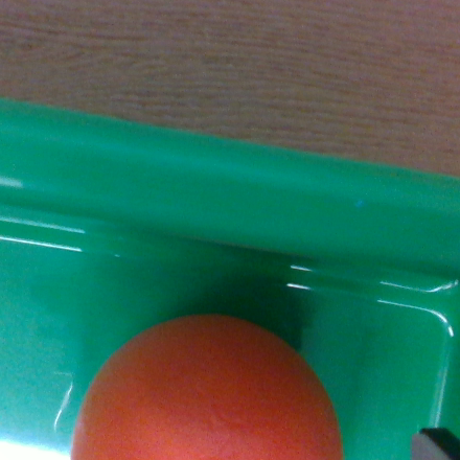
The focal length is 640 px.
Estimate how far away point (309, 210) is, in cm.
8.0
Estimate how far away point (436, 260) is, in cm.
8.3
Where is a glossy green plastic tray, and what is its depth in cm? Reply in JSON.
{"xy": [182, 183], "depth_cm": 7.9}
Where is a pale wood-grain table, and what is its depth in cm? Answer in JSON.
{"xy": [213, 43], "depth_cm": 20.6}
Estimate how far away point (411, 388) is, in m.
0.21
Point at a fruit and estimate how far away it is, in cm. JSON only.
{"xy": [205, 392], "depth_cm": 15.0}
